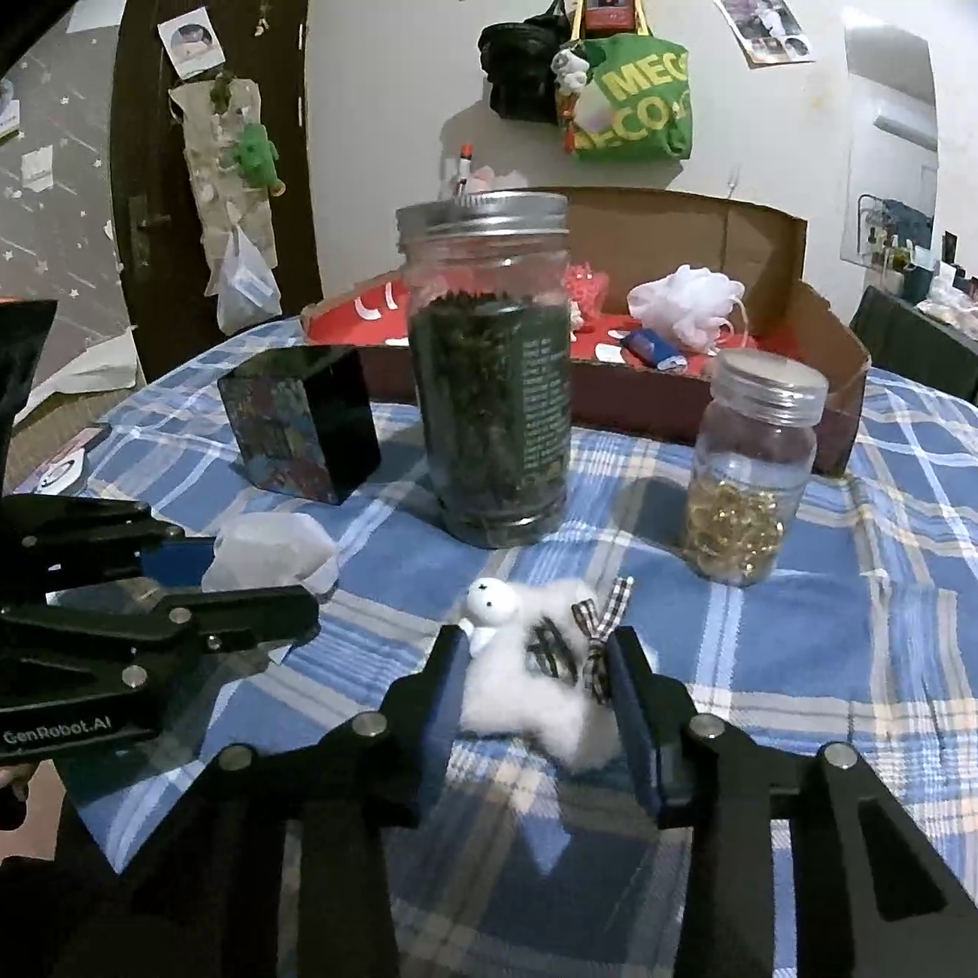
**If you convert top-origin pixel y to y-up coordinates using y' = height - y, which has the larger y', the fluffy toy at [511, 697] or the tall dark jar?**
the tall dark jar

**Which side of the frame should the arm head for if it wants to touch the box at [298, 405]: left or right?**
left

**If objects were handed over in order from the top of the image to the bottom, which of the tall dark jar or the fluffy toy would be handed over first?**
the tall dark jar

